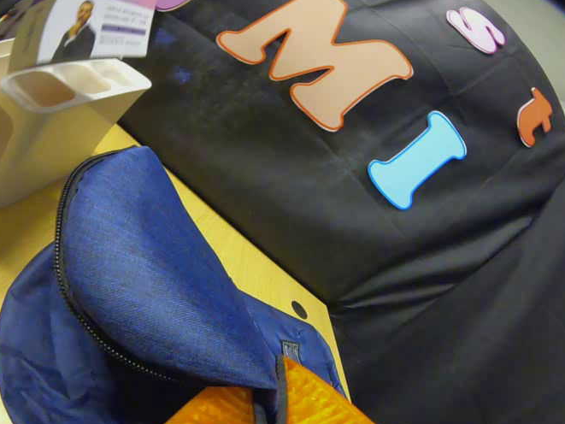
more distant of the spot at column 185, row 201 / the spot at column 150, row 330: The spot at column 185, row 201
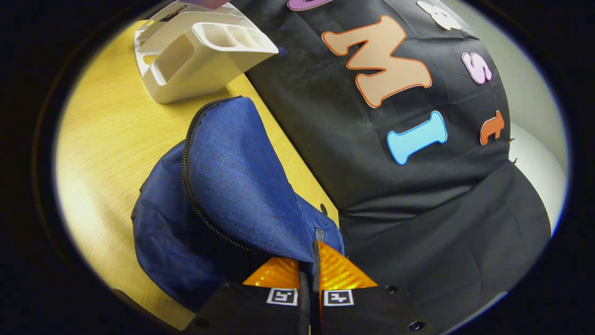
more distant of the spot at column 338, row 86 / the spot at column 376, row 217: The spot at column 376, row 217
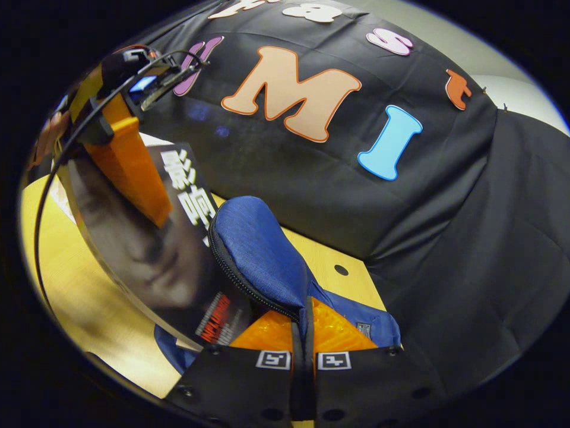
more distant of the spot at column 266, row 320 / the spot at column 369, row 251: The spot at column 369, row 251
